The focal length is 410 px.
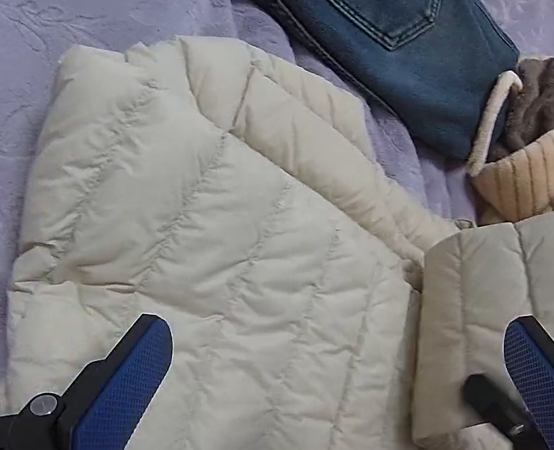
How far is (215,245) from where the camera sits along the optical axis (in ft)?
0.572

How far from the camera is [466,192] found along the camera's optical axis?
16.81 inches

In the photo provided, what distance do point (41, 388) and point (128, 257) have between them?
0.209 ft

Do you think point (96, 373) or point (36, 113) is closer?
point (96, 373)

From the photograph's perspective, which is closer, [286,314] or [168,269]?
[168,269]

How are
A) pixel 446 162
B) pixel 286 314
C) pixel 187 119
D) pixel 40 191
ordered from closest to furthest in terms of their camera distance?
pixel 40 191
pixel 187 119
pixel 286 314
pixel 446 162

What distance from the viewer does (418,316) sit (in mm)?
257

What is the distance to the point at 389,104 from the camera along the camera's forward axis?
1.107 ft

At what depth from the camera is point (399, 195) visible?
29.8 cm

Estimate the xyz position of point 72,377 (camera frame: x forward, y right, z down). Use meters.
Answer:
(0.136, -0.080, 0.058)

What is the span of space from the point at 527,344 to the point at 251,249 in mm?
125

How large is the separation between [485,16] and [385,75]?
20.9cm

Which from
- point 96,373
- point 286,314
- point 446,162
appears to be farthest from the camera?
point 446,162

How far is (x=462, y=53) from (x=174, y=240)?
343 millimetres

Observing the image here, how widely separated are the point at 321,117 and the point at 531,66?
36.6 cm

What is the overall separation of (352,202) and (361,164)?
27mm

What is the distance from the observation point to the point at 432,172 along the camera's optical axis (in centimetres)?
39.0

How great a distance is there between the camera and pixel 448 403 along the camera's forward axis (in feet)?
0.678

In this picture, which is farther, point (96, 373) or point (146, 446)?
point (146, 446)

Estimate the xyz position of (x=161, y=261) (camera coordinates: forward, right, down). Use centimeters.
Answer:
(16.2, -4.7, 1.5)

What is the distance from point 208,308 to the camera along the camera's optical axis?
0.584 ft

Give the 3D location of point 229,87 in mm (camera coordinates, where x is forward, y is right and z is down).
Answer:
(203, -26, -70)

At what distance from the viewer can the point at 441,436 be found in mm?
214
